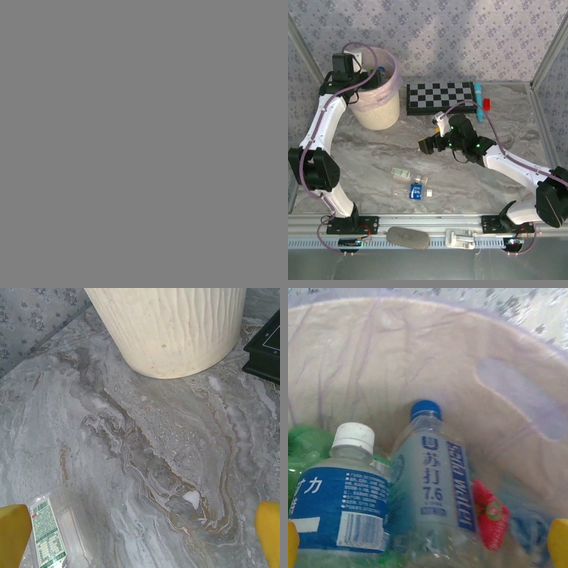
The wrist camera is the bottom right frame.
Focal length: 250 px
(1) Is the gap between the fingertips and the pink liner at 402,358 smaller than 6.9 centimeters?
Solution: no
